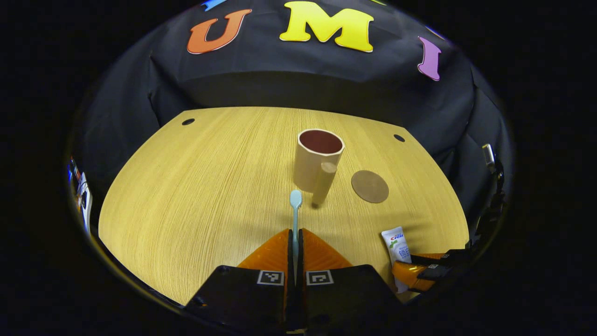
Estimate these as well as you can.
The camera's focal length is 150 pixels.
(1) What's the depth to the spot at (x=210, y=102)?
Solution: 469 millimeters
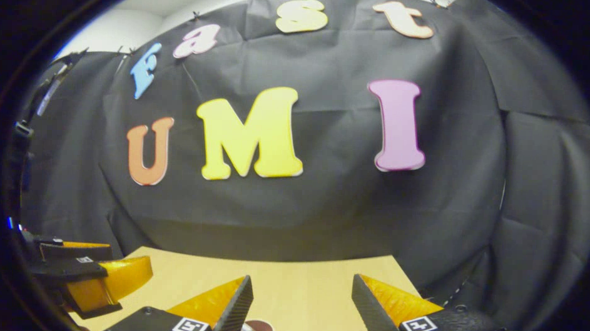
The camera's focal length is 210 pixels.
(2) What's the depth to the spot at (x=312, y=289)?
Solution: 462 millimeters
